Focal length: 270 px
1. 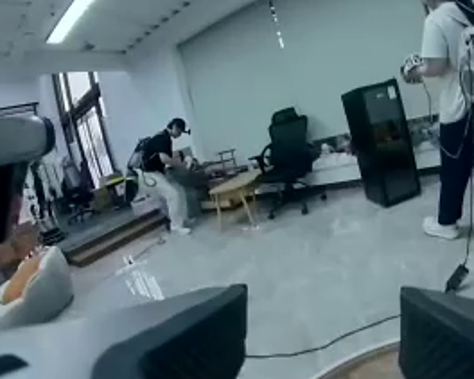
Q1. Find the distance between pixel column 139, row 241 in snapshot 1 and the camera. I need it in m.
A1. Approx. 3.89m.

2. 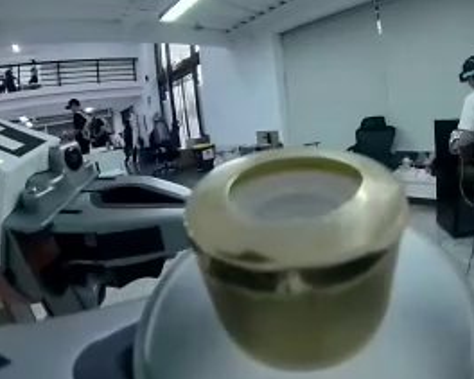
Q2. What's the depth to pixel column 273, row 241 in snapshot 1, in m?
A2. Approx. 2.40m.

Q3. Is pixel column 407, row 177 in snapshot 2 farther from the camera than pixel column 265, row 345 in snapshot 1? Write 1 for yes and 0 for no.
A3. 1

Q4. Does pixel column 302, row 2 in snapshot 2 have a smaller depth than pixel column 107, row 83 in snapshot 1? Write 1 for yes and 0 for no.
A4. 1

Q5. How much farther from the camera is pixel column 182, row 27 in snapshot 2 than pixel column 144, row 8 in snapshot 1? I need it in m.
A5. 1.01m.

